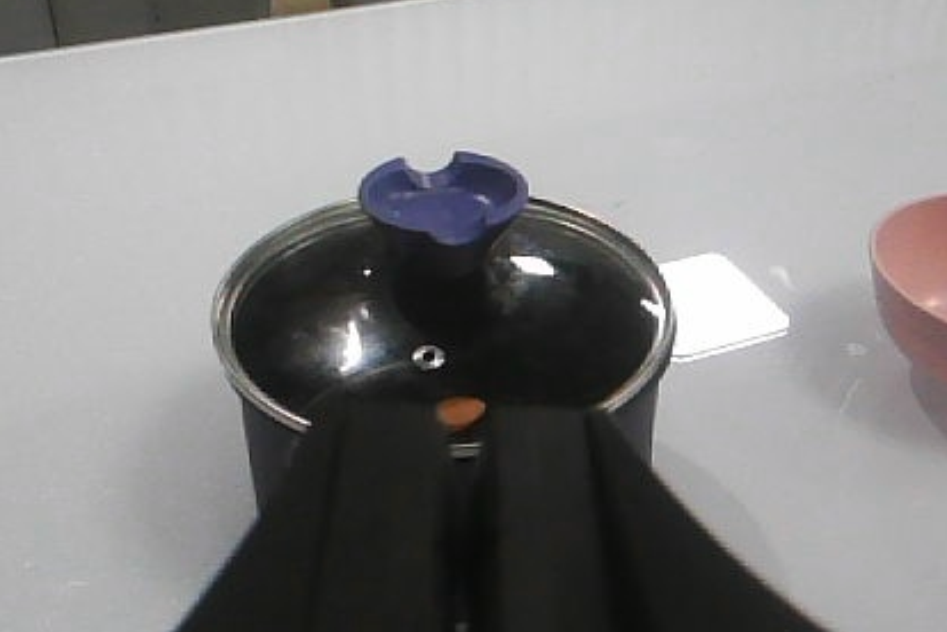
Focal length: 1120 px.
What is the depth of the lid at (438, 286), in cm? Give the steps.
True span ≈ 17.1 cm
Opposite edges: (216, 300), (659, 274)
Span in the image = √((659 - 216)² + (300 - 274)²) = 444 px
Distance = focal length × true span / span in the image = 1120 × 17.1 / 444 = 43.1 cm
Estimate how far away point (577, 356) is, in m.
0.393
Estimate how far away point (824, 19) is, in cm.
93.1
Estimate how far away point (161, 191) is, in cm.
68.9
